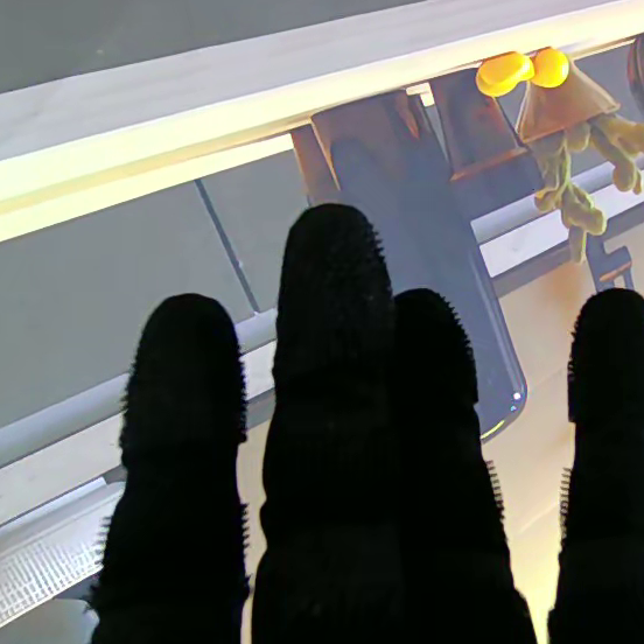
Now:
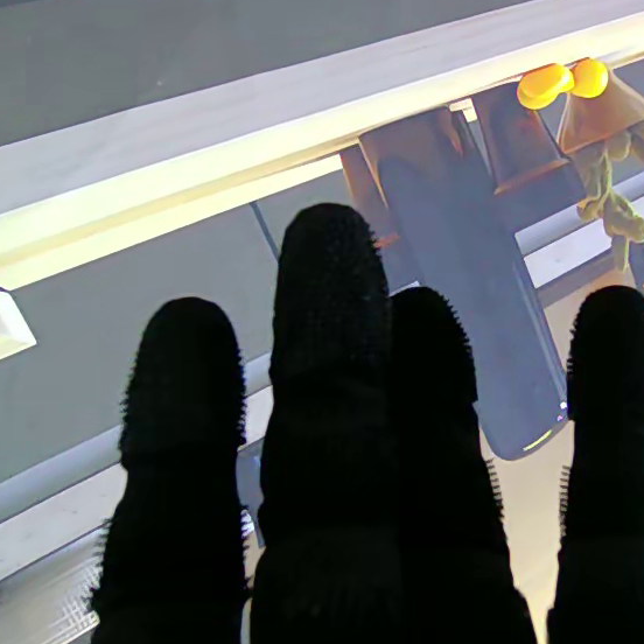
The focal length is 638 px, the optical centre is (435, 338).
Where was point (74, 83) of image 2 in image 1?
[7, 48]
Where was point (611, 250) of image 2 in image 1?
[568, 241]
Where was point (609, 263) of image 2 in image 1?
[566, 254]
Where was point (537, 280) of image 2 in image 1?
[492, 269]
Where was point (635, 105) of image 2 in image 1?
[595, 97]
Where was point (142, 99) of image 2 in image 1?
[81, 68]
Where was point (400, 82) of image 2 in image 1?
[356, 63]
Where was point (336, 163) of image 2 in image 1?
[287, 143]
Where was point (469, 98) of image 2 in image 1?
[427, 82]
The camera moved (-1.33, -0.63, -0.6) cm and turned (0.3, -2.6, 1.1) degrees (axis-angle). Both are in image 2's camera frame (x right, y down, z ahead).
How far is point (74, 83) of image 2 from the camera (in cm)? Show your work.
Match in image 1: (7, 48)
Lens distortion: small
With the camera's turn undone = (7, 48) rotated by (-0.3, 2.6, -1.1) degrees = (43, 68)
Shift in x = 43 - 74 = -31 px
Pixels from centre = 43 - 435 = -392 px
Depth = (focal length · move right - pixels from centre · move ahead) / shift = (638 · (-1.33) - (-392) · (-0.6)) / (-31) = (-848.54 - 235.2) / (-31) = -1083.74 / (-31) = 35.0 cm
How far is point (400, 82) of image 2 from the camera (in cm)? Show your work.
Match in image 1: (356, 63)
Lens distortion: small
With the camera's turn undone = (356, 63) rotated by (-0.3, 2.6, -1.1) degrees = (380, 70)
Shift in x = 380 - 400 = -20 px
Pixels from centre = 380 - 435 = -55 px
Depth = (focal length · move right - pixels from centre · move ahead) / shift = (638 · (-1.33) - (-55) · (-0.6)) / (-20) = (-848.54 - 33) / (-20) = -881.54 / (-20) = 44.1 cm
